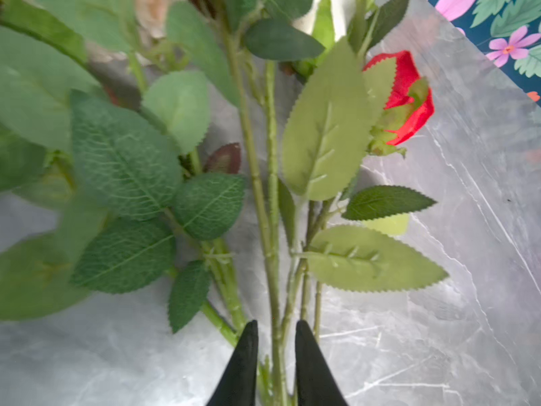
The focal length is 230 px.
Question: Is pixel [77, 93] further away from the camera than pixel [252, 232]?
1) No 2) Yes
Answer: 1) No

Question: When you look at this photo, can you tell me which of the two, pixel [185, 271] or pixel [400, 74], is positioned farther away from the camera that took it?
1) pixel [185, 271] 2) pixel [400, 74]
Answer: 2) pixel [400, 74]

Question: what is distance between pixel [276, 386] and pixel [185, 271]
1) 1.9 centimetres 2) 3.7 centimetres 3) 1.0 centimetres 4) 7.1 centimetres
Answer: 4) 7.1 centimetres

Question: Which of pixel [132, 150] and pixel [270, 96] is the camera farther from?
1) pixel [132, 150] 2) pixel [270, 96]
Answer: 2) pixel [270, 96]

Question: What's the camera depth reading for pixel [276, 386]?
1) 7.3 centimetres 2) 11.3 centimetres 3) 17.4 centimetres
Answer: 2) 11.3 centimetres

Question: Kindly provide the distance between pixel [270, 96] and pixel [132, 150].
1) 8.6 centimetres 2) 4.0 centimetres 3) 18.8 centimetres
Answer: 1) 8.6 centimetres

